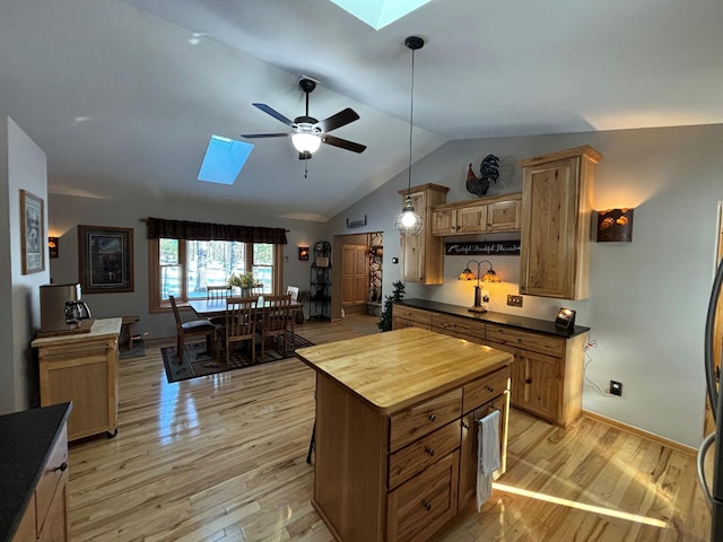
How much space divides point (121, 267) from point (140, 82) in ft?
11.3

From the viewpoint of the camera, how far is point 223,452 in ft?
7.91

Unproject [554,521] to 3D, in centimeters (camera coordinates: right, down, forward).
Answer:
(117, 151, 184)

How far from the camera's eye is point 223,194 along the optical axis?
545 cm

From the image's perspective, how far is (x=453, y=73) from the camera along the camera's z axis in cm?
228

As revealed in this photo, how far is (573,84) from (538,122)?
3.01ft

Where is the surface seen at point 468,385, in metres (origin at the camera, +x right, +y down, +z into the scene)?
(0.60, 0.64, 1.70)

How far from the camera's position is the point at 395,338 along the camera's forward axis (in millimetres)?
2350

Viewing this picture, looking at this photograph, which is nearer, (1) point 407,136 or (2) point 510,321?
(2) point 510,321

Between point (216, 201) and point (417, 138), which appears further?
point (216, 201)

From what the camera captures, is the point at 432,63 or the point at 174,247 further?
the point at 174,247

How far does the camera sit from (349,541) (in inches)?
61.6

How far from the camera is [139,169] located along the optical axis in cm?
435

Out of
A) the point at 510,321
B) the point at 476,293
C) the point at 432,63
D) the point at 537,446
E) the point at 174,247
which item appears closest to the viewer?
the point at 432,63

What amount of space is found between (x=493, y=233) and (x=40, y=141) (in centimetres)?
534

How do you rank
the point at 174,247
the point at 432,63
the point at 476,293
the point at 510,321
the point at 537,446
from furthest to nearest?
the point at 174,247, the point at 476,293, the point at 510,321, the point at 537,446, the point at 432,63

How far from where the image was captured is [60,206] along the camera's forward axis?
15.2 feet

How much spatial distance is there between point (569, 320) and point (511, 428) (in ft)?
3.89

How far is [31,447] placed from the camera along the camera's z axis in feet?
3.34

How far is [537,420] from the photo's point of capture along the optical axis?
116 inches

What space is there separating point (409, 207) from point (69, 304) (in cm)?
294

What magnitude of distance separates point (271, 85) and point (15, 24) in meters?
1.80

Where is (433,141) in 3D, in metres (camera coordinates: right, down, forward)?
(1.07, -1.93, 4.54)
